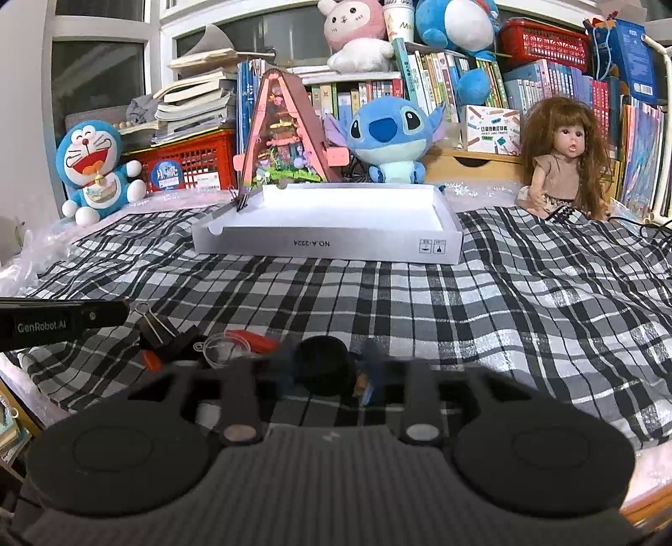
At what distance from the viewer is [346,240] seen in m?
0.307

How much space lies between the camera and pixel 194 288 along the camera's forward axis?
0.281 m

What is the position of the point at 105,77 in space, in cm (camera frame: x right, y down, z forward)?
(-63.9, -53.3, 57.8)

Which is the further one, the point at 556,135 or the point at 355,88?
the point at 355,88

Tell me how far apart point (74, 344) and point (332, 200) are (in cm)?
42.1

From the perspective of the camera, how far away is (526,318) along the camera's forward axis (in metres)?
0.202

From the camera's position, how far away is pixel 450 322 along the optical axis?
8.76 inches

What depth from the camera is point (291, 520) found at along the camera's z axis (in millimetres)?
35

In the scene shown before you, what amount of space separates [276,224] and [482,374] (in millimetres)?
376

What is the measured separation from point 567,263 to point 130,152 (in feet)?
2.891

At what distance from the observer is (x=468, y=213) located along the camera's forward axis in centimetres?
41.7

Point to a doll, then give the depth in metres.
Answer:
(563, 168), 0.424 metres

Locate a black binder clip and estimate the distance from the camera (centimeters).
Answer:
[162, 336], 19.7 centimeters

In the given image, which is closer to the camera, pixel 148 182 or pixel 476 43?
pixel 476 43

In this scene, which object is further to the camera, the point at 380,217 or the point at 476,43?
the point at 476,43

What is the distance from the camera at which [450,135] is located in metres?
0.556

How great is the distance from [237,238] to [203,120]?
0.416 m

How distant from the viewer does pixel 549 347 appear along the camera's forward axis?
0.179 meters

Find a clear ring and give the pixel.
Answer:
[221, 349]

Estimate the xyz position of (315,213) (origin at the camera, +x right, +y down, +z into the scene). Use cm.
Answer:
(-2.5, -7.9, 45.4)
